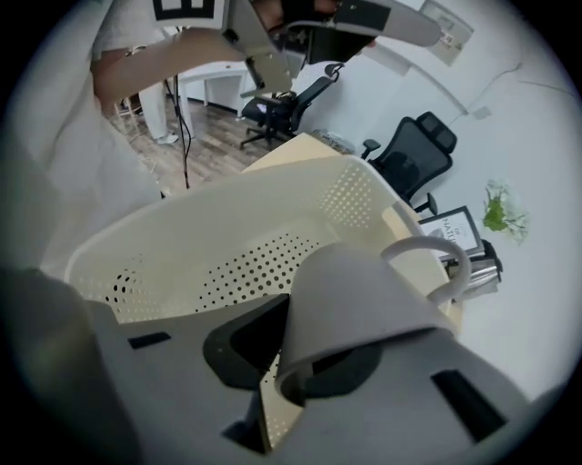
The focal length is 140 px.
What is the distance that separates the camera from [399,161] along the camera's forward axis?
2.895 ft

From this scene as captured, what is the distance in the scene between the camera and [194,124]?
58.27 inches

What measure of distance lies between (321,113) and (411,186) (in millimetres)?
1263

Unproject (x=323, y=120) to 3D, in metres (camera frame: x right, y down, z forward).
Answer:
(0.373, -1.321, 1.369)

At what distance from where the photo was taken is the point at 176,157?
46.43 inches

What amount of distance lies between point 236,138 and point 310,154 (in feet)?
5.220

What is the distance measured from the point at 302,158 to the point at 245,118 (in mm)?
2174

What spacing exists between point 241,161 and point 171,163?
2.682 ft

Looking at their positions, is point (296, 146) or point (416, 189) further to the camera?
point (416, 189)

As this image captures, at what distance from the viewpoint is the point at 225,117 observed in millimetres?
1676

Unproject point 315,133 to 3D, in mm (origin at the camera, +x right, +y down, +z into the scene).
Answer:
(274, -1166, 1433)

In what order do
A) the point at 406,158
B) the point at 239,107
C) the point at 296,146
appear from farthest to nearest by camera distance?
the point at 239,107 > the point at 406,158 > the point at 296,146

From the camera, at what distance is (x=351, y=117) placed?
1.191 meters

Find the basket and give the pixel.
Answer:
(227, 204)

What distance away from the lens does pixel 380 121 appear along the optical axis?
1.062m

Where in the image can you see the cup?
[360, 289]

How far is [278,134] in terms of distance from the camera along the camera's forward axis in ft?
5.195

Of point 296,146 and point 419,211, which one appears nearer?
point 296,146

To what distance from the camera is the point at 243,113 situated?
112.3 cm
